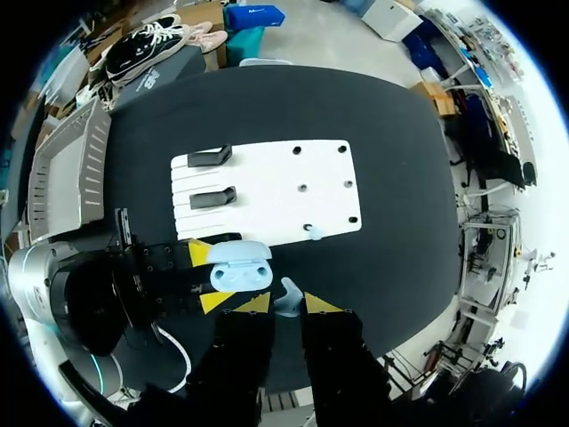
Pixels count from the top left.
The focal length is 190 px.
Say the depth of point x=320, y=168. 0.289 m.
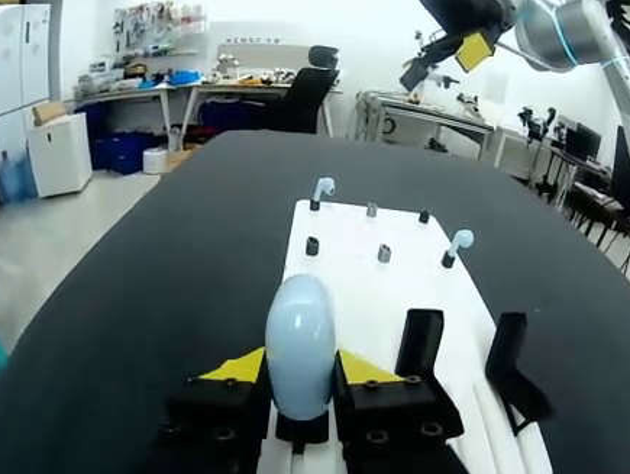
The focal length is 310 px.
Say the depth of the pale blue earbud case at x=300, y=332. 0.094 m.
